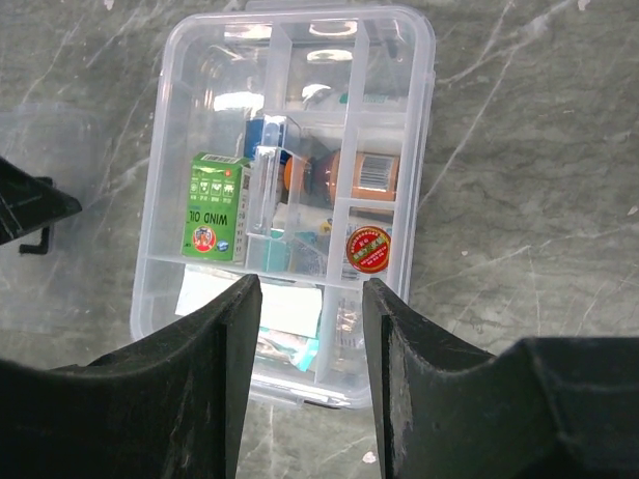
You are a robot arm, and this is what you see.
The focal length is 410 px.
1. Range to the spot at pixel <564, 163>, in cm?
about 29.4 cm
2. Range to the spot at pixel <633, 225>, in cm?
about 28.0 cm
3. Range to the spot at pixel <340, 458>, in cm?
about 33.4 cm
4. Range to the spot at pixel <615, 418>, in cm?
about 3.0 cm
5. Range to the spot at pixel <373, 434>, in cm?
about 32.7 cm
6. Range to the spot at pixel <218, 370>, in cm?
about 9.9 cm
